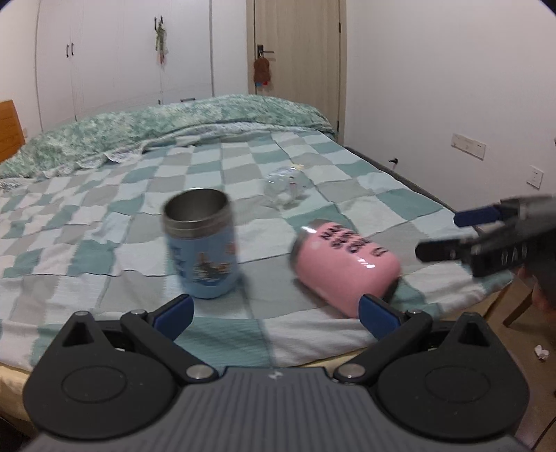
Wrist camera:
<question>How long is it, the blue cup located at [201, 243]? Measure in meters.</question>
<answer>close to 0.130m</answer>
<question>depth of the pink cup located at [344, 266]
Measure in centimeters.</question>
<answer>Approximately 24.5cm.</answer>
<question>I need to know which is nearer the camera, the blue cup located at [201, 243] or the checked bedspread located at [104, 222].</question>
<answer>I'd say the blue cup.</answer>
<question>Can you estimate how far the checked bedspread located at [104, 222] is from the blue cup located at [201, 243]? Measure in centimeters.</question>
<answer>That's roughly 34.0cm.</answer>
